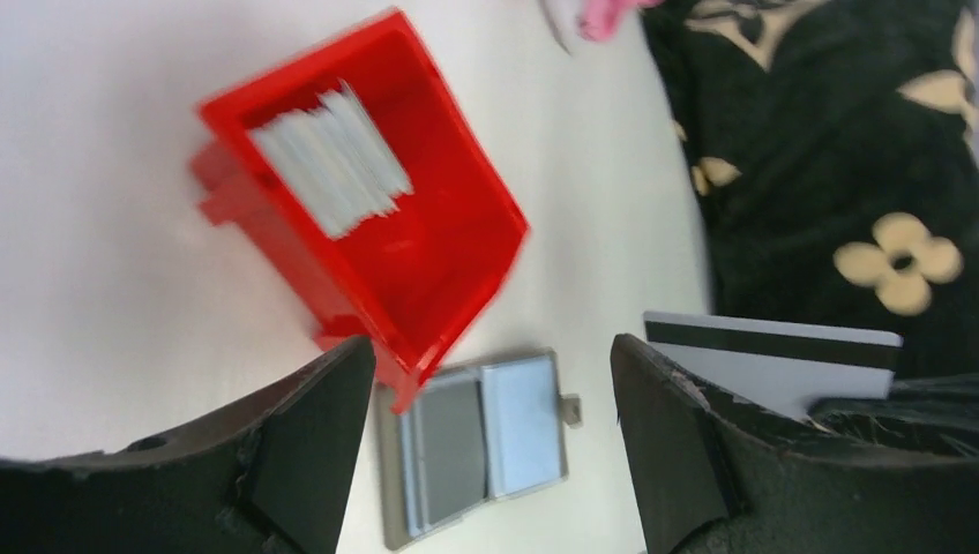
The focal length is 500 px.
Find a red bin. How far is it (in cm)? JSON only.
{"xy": [396, 283], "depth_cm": 32.1}
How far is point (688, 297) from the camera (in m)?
0.612
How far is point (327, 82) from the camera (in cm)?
22.7
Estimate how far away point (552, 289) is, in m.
0.432
